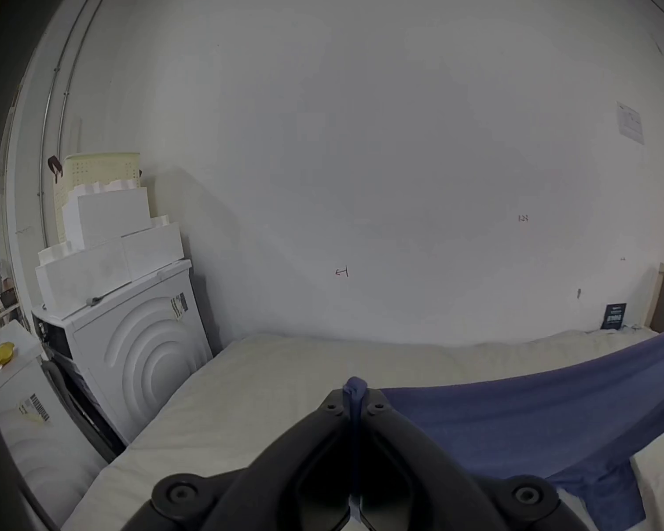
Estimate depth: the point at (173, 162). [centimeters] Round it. Roughly 93 centimeters.
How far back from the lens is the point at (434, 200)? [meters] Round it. Roughly 0.74 meters.
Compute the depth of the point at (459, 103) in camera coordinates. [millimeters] Roughly 631 millimeters.
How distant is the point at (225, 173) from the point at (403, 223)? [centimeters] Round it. Roughly 69 centimeters.
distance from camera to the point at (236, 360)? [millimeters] Roughly 798 millimeters.
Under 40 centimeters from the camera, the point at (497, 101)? No.
